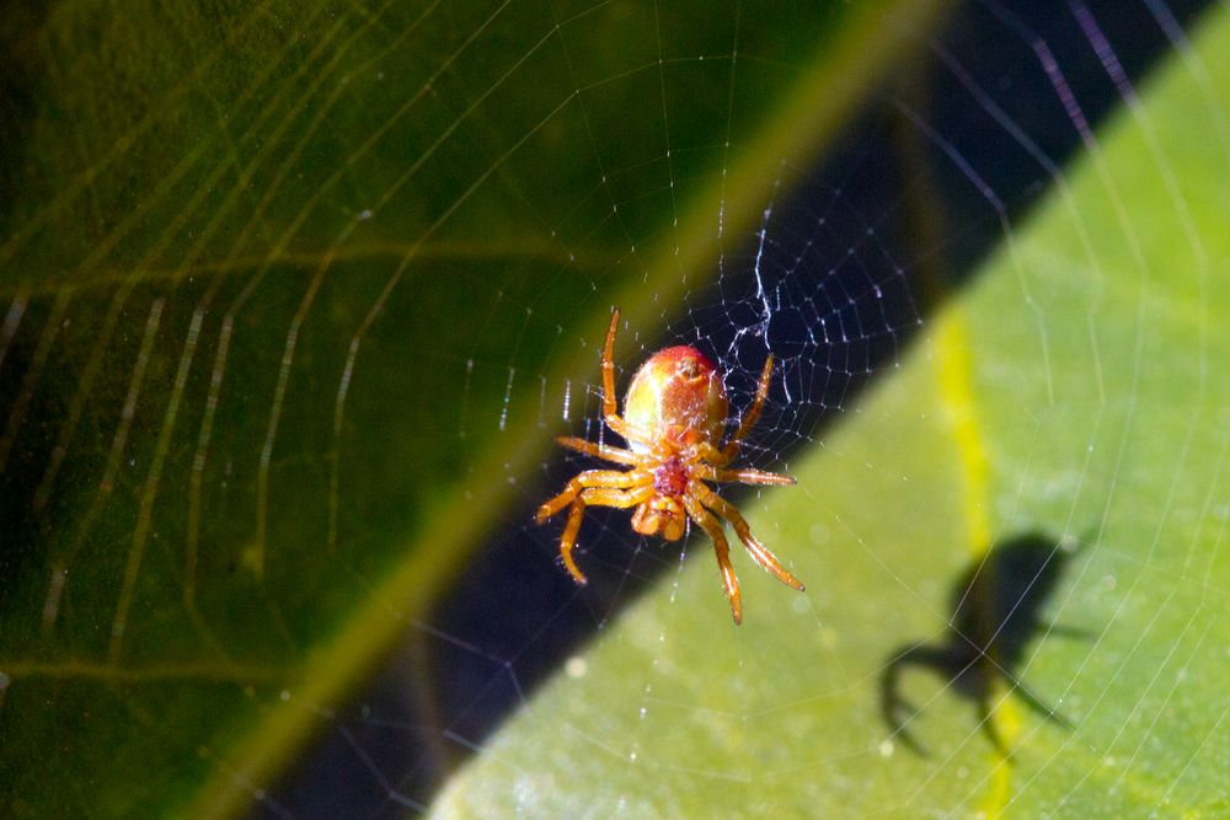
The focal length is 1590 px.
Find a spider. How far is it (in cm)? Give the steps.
Position in the image: (670, 460)
Edge pixels: (616, 307), (734, 622)
Apparent size = √((734 - 616)² + (622 - 307)²) = 336 px
Physical size ≈ 1.1 cm
Depth = focal length · physical size / apparent size = 1590 · 1.1 / 336 = 5.2 cm
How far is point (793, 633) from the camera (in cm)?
4.2
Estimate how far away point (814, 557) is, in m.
0.042
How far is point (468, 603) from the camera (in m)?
0.042
